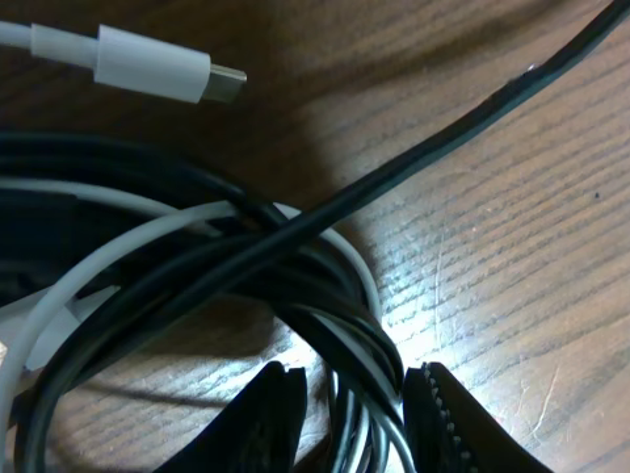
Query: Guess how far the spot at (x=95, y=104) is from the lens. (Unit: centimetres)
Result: Roughly 8.1 cm.
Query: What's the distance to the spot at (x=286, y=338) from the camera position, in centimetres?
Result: 10.6 cm.
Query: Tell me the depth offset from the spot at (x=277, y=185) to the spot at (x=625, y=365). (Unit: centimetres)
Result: It's 4.5 cm farther away.
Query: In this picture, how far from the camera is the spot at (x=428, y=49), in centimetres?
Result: Depth: 8.8 cm.
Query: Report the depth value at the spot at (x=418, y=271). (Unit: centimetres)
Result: 10.7 cm from the camera.
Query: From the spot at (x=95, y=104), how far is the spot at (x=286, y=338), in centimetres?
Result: Roughly 6.4 cm in a straight line.
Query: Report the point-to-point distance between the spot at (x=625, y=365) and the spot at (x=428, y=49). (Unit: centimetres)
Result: Looks like 12.8 cm.
